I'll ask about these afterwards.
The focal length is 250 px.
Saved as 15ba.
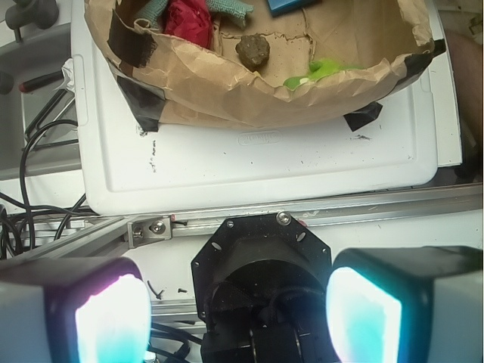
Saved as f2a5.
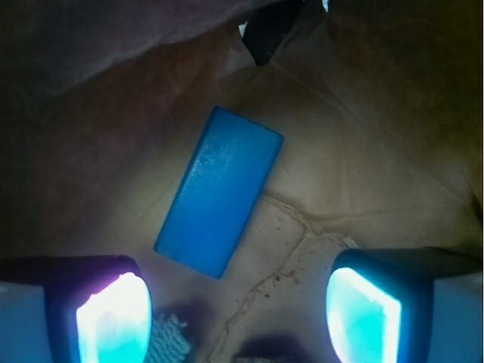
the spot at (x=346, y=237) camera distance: 111 mm.
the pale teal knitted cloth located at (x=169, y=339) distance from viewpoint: 104 mm.
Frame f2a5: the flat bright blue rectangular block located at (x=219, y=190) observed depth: 95 mm.
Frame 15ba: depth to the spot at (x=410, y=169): 283 mm.
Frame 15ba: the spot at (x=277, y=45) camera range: 288 mm.
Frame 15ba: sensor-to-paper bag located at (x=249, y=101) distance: 176 mm.
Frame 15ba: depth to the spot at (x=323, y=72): 252 mm.
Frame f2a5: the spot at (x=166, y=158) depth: 113 mm.
